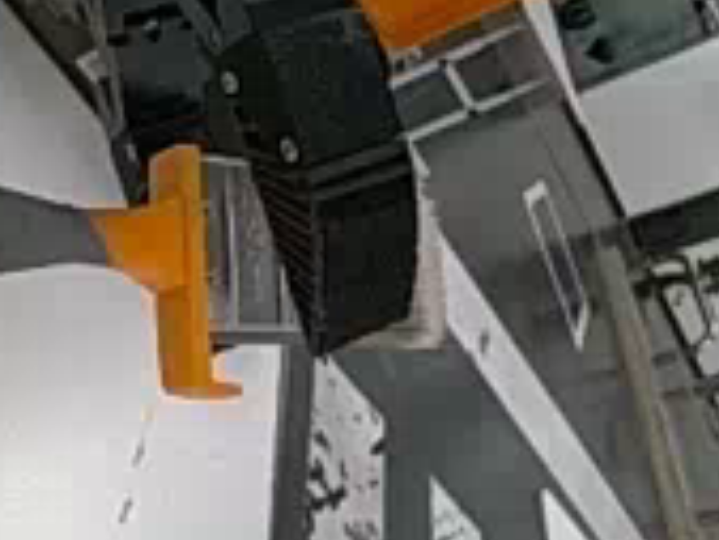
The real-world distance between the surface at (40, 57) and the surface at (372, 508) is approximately 2.185m.
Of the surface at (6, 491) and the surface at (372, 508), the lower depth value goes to the surface at (6, 491).
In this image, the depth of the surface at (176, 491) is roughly 0.545m.
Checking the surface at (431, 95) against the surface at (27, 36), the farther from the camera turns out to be the surface at (431, 95).
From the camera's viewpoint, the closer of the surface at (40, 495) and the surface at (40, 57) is the surface at (40, 495).
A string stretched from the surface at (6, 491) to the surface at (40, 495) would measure 0.024m.
